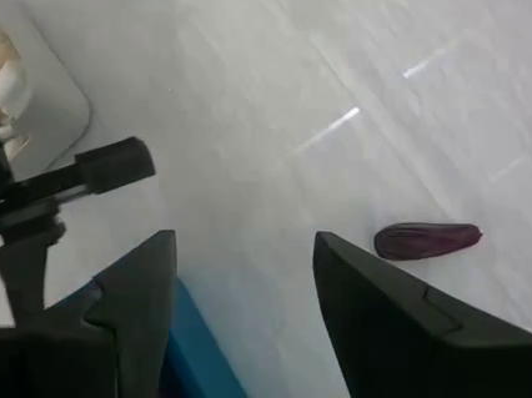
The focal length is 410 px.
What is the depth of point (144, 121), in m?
0.34
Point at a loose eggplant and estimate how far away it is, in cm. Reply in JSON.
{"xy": [427, 241], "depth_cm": 25.1}
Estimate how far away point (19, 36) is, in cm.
29.7
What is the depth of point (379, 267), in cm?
8.3
